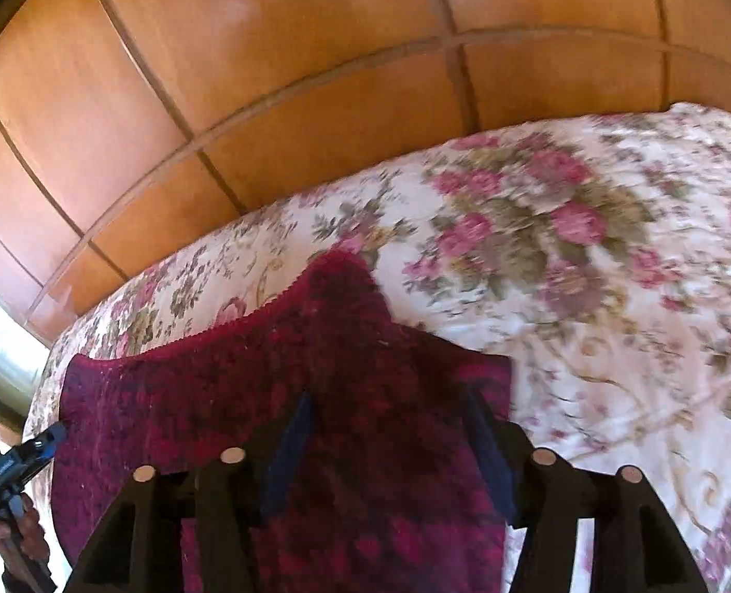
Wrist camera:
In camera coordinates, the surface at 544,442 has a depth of 5.6 inches.
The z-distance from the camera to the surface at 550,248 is 8.8 inches.
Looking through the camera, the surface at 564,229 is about 9.0 inches away.
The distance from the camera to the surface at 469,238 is 10.2 inches.
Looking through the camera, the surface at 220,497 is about 2.3 inches away.
